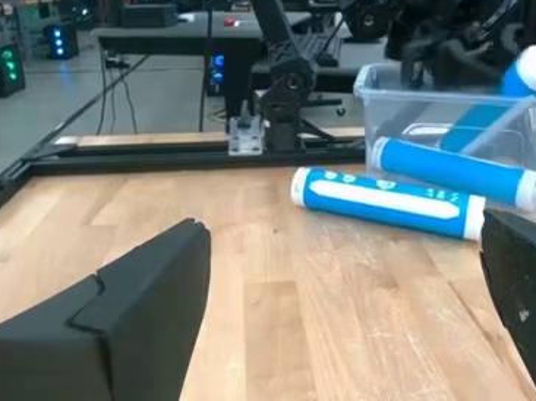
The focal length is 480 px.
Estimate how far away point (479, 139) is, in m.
0.551
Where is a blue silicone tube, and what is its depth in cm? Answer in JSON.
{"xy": [426, 210], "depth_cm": 50.0}
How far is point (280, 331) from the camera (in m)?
0.377
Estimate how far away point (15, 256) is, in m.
0.466
